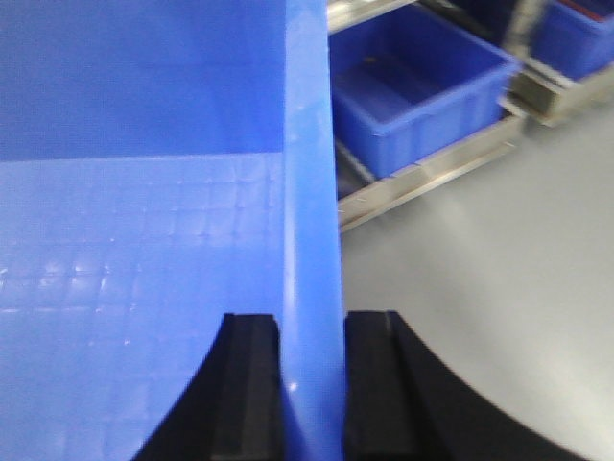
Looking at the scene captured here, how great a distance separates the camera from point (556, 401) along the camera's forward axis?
1013mm

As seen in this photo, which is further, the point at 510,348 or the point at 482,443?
the point at 510,348

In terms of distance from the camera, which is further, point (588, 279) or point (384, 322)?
point (588, 279)

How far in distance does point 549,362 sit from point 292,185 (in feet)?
3.65

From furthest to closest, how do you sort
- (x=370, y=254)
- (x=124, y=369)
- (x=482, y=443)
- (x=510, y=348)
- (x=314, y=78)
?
(x=370, y=254), (x=510, y=348), (x=124, y=369), (x=314, y=78), (x=482, y=443)

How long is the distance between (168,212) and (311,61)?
16.4 centimetres

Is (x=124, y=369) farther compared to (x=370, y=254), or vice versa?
(x=370, y=254)

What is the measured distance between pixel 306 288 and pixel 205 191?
0.23 m

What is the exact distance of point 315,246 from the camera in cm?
12.3

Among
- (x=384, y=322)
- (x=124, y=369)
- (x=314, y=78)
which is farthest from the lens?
(x=124, y=369)

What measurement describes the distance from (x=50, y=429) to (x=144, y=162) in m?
0.17

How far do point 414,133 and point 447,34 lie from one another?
0.37 metres

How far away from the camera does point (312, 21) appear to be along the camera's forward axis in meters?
0.23

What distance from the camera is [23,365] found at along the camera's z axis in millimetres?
280

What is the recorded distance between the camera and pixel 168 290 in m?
0.28

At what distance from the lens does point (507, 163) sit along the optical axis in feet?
4.39

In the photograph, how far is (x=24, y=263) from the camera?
1.041ft

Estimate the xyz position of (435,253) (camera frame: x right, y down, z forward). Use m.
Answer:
(0.347, 0.093, 1.249)

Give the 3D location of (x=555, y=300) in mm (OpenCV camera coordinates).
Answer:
(586, 191, 1098)

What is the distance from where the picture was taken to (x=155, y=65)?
273 mm

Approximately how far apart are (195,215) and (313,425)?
0.24 m

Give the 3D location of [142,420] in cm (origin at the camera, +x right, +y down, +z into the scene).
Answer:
(-9.1, 11.4, 26.6)

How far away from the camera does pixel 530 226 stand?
1.19 meters
